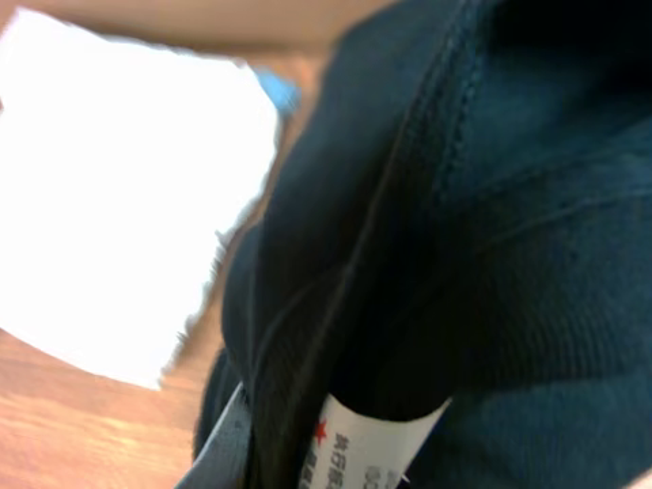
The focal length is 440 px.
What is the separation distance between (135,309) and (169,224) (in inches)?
2.55

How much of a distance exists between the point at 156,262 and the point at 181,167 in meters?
0.076

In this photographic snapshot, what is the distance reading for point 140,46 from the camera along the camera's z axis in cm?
36.6

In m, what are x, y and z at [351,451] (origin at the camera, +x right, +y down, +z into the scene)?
(0.004, 0.029, 0.062)

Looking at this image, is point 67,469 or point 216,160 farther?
point 67,469

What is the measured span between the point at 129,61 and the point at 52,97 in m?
0.077

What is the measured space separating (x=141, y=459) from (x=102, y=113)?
0.315m

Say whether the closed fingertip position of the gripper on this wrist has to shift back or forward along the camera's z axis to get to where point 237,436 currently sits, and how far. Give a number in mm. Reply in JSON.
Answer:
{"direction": "back", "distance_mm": 28}

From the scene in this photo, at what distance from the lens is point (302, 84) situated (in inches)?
17.16

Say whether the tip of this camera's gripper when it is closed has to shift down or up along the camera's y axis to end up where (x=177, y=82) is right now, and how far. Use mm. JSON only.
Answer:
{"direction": "up", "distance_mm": 162}

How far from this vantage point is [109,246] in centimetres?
34.1

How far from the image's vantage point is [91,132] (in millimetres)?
360

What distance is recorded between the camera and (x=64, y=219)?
0.356 m

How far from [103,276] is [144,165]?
94mm

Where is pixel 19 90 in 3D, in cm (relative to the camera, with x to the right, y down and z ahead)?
(-26.6, -13.4, 36.6)

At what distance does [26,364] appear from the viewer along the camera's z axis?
0.437 meters

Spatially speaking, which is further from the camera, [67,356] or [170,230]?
[67,356]

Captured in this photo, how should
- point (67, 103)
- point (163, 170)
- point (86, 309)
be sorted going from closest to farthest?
point (86, 309) < point (163, 170) < point (67, 103)

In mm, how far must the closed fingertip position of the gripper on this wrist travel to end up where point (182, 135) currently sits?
286

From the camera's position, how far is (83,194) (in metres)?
0.359

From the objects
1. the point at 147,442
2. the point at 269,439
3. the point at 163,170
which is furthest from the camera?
the point at 147,442

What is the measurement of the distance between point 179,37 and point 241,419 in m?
0.452

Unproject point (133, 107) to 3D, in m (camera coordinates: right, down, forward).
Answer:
(-0.156, -0.111, 0.349)

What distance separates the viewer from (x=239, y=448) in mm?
63

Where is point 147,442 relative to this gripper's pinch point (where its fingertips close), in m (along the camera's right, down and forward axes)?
(-0.162, 0.152, 0.308)

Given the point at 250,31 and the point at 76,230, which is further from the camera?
the point at 250,31

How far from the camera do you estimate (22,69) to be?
364 mm
